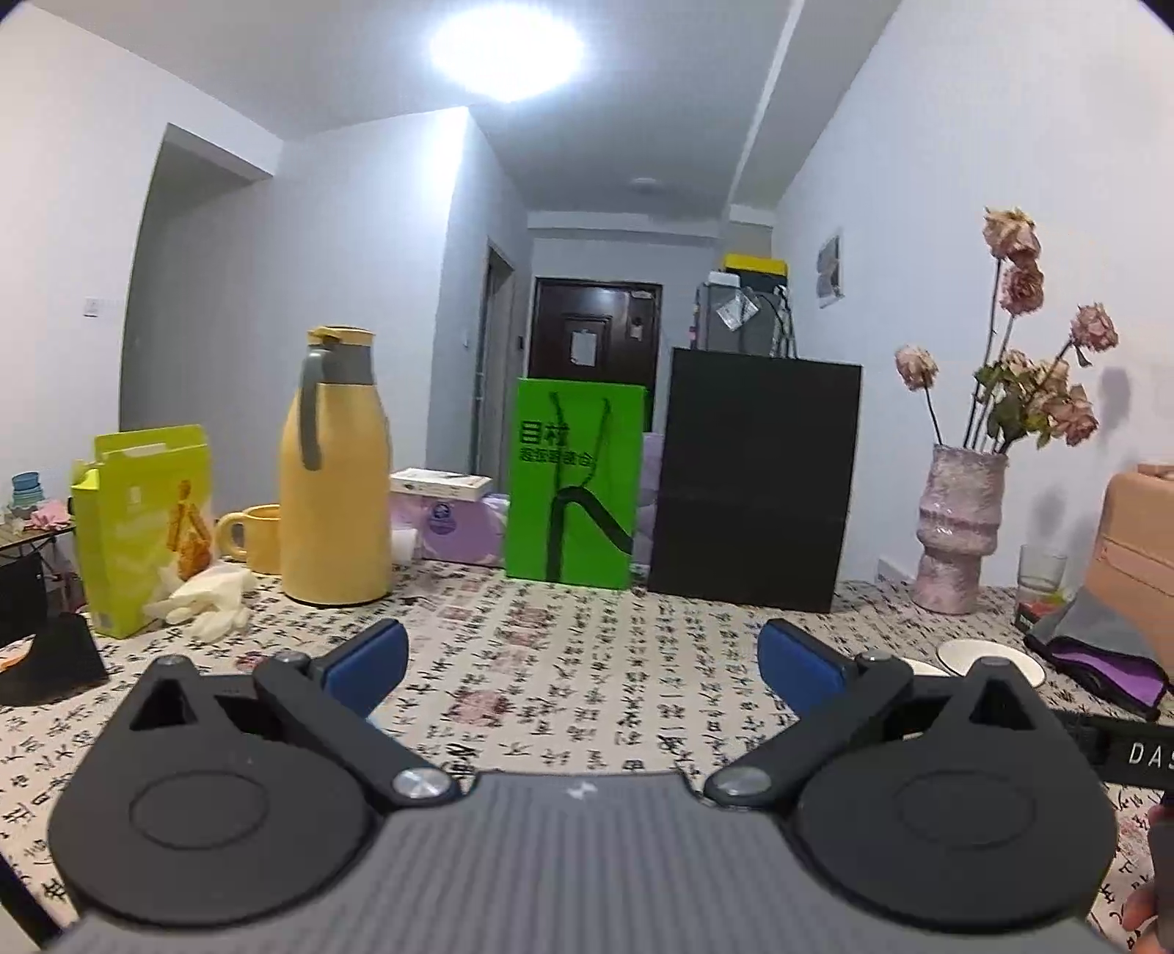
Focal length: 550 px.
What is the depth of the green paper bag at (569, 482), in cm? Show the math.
Physical size ≈ 17.7 cm
Edges: (511, 477), (637, 488)
Size in the image = √((637 - 511)² + (488 - 477)²) = 126 px
Depth = focal length · physical size / size in the image = 550 · 17.7 / 126 = 77.3 cm
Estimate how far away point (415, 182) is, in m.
2.856
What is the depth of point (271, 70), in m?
2.050
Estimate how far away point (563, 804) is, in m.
0.056
